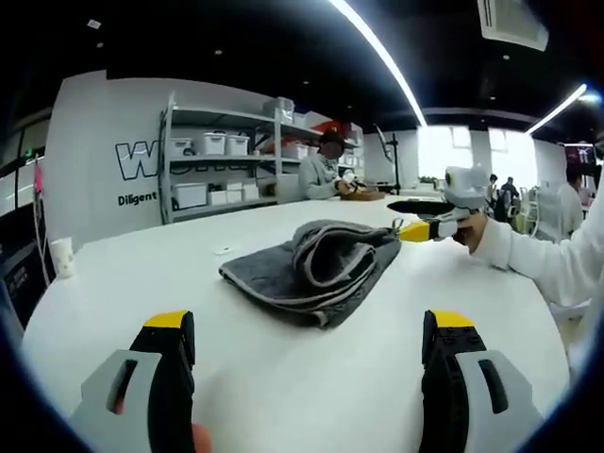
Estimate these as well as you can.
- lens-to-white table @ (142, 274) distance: 27 cm
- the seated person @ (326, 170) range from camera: 174 cm
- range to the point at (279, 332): 17 cm
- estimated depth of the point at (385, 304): 20 cm
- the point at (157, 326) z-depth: 7 cm
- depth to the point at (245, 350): 14 cm
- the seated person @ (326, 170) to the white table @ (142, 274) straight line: 166 cm
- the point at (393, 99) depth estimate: 359 cm
